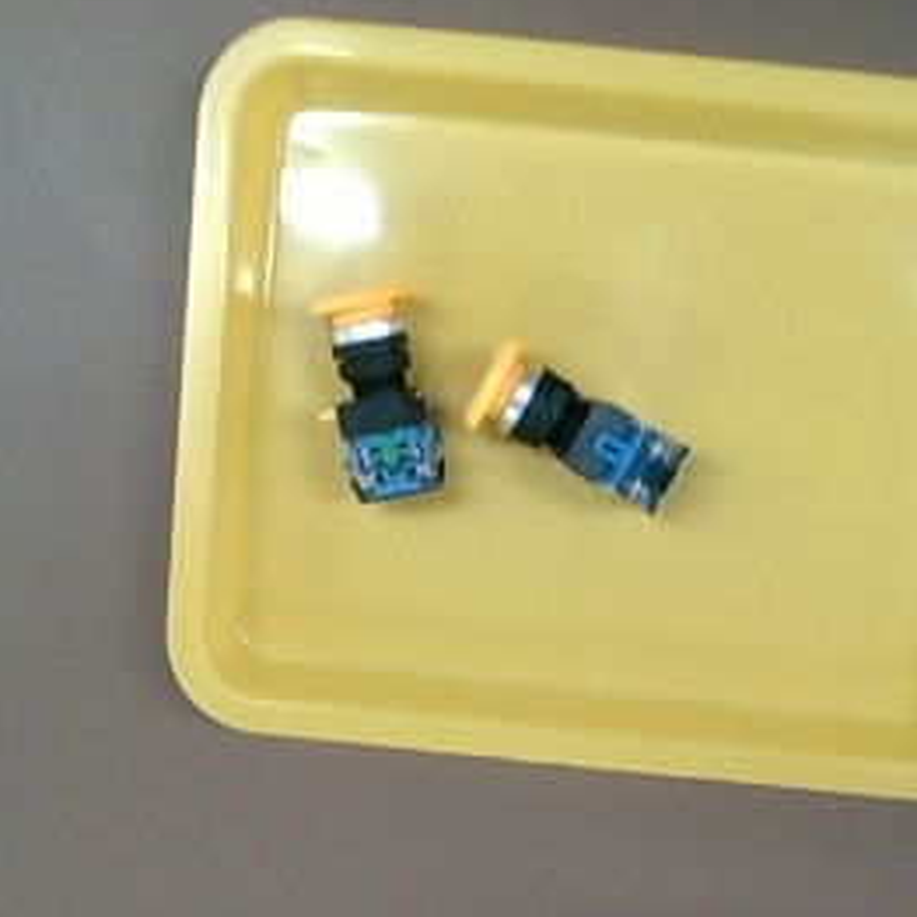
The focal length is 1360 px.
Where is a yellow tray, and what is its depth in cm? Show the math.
Location: (827, 274)
Opposite edges: (594, 763), (665, 56)
Size in the image = √((665 − 594)² + (763 − 56)²) = 711 px
Physical size ≈ 27.0 cm
Depth = focal length × physical size / size in the image = 1360 × 27.0 / 711 = 51.6 cm
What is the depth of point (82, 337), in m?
0.54
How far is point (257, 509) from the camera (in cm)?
54.6
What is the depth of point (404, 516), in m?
0.55
